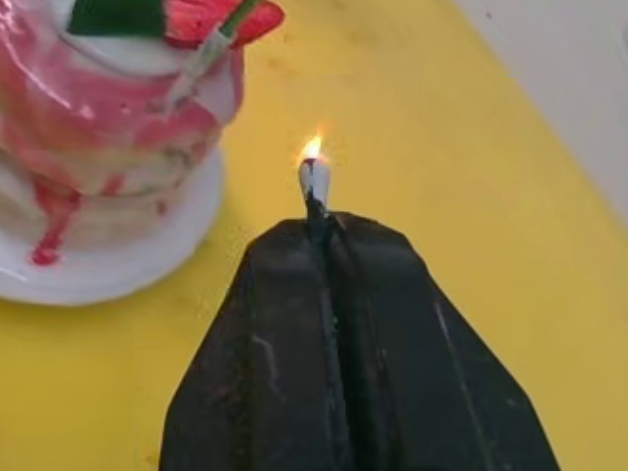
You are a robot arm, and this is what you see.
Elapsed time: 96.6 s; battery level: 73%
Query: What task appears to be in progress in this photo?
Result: The gripper appears to be bringing a burning match towards a cake-like object, probably to light the candle-like stick on top of it.
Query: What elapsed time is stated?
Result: 96.6 s
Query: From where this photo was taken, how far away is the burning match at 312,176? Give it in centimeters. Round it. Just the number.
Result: 12
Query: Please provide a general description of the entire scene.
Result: A black gripper extends from the bottom of the view and holds a small burning match over a yellow surface. At the upper left, a pink, red and cream cake-like object with a green and whitish stick on top rests on a white plate. A pale area is visible at the upper right, beyond the edge of the yellow surface.
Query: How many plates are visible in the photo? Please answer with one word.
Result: One
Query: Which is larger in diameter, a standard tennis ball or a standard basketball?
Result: A standard basketball is larger in diameter than a standard tennis ball.
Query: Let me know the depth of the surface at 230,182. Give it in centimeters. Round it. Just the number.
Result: 27
